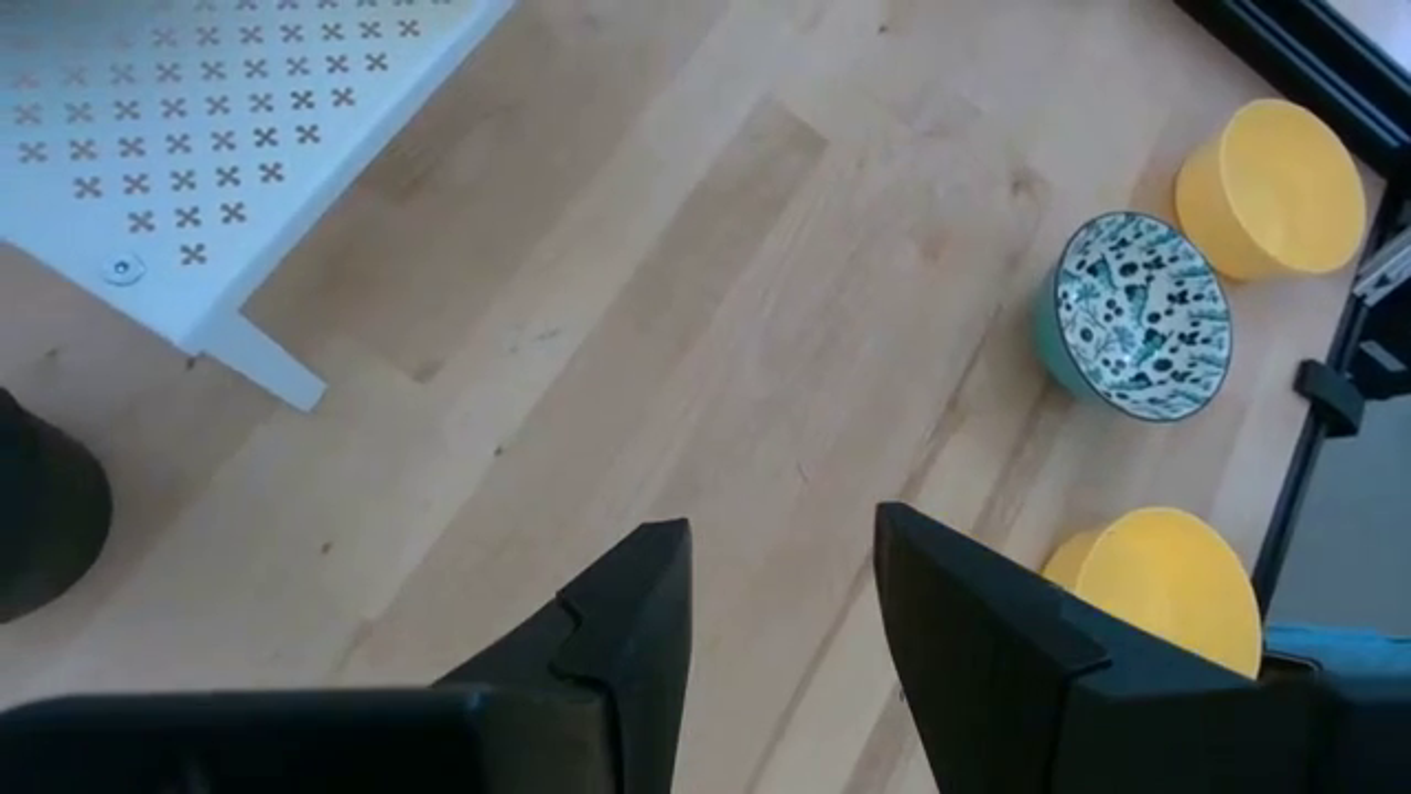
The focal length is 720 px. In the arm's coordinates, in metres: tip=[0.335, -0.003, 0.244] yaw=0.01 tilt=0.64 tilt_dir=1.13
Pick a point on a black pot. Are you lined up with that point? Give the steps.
Black pot: pixel (34, 519)
Where the gripper would land if lowered vertically: (576, 553)
Gap right in the image ≈ -0.182 m
Gap up in the image ≈ 0.010 m
Image right, in the arm's axes = (cos(yaw), sin(yaw)) = (cos(0.01), sin(0.01)) = (1.000, 0.010)
Image up, in the arm's axes = (-sin(yaw), cos(yaw)) = (-0.010, 1.000)
Move = gap right × image right + gap up × image up = -0.182 × (1.000, 0.010) + 0.010 × (-0.010, 1.000) = (-0.182, 0.008) m
Goal = tip + move = (0.335, -0.003) + (-0.182, 0.008) = (0.153, 0.005) m
Distance to move = √((-0.182)² + 0.008²) = 0.182 m
Lined up (within 0.02 m)? 0.182 ≥ 0.02, so no
